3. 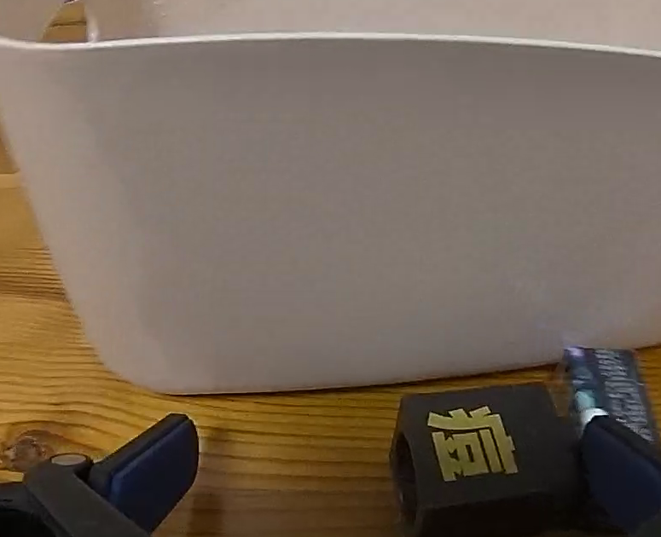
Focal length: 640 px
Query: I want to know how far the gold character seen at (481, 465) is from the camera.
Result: about 14 centimetres
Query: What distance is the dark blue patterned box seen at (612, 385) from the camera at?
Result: about 17 centimetres
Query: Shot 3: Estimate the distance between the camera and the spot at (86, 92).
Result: about 10 centimetres
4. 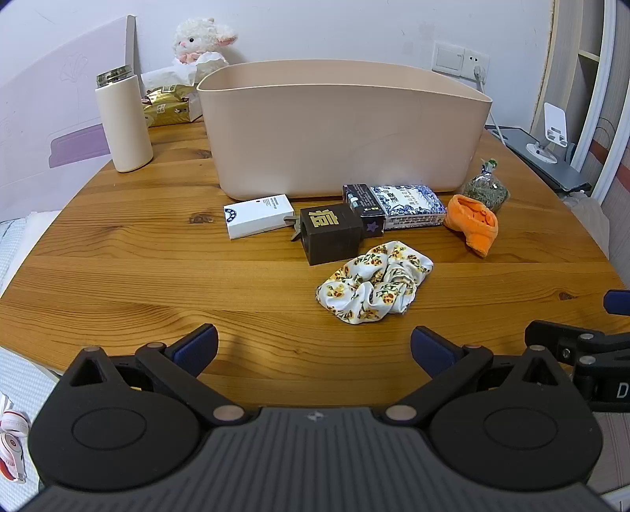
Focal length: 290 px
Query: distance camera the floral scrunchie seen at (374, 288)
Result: about 19 centimetres
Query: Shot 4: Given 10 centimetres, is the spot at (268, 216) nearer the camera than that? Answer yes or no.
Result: no
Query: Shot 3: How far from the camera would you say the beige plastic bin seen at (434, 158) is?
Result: about 12 centimetres
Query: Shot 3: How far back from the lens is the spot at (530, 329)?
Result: about 17 centimetres
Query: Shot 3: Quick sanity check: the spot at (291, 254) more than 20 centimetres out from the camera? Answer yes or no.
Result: no
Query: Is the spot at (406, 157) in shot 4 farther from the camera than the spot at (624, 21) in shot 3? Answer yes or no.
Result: no
